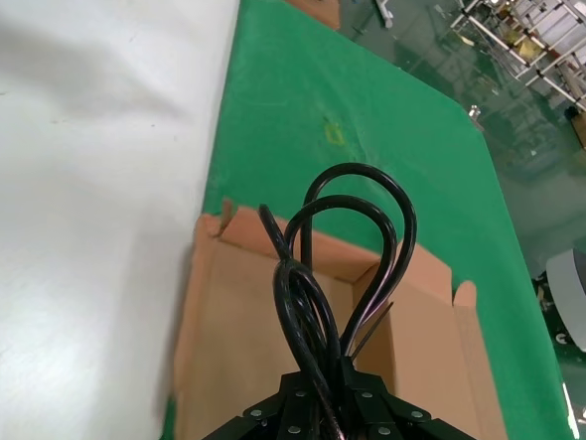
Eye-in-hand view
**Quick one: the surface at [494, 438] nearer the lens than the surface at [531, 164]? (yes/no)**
Yes

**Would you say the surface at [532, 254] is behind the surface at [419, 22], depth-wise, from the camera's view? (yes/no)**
No

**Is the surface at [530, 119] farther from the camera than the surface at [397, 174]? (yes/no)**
Yes

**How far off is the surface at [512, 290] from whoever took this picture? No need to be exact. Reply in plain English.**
Around 63 cm.

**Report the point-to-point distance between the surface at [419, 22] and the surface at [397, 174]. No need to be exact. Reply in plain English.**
I'd say 349 cm.

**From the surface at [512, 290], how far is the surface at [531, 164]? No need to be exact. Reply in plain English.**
306 cm or so.

